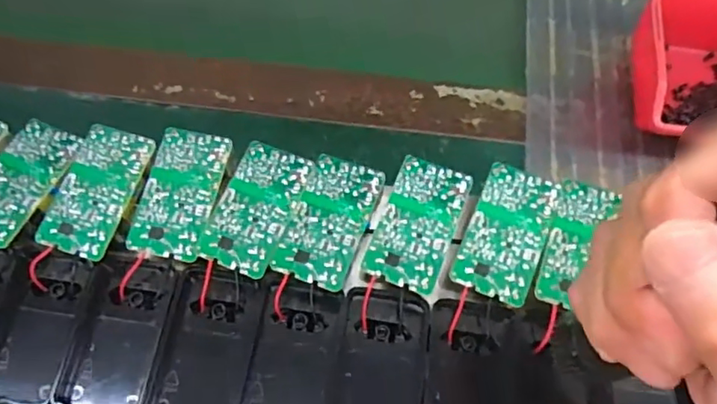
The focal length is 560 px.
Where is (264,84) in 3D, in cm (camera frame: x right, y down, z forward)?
(-7.3, -9.1, 43.6)

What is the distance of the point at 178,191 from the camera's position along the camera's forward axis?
1.009ft

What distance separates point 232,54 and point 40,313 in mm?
241

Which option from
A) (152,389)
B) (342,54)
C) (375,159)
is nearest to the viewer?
(152,389)

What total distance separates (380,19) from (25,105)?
274 mm

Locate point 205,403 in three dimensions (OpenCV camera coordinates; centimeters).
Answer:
(-7.8, 10.3, 28.0)

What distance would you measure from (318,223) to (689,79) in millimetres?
318

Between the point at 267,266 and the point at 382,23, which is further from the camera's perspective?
the point at 382,23

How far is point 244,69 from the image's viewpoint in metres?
0.44

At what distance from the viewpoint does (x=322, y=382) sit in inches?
11.18

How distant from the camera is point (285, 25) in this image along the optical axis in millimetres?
454

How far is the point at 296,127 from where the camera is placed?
415 millimetres

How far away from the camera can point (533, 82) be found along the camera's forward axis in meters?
0.44

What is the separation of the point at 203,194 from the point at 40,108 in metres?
0.13

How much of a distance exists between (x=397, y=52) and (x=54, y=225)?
293 millimetres

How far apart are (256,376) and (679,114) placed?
35.1 cm

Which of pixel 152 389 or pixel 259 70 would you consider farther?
pixel 259 70

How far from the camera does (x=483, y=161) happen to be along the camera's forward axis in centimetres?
41.4

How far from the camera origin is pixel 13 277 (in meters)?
0.30

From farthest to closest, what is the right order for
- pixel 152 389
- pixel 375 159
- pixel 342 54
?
pixel 342 54 → pixel 375 159 → pixel 152 389

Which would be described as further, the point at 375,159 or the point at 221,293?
the point at 375,159

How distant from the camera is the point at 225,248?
0.29 m

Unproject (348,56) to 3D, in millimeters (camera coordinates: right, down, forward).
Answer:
(-9, -117, 461)
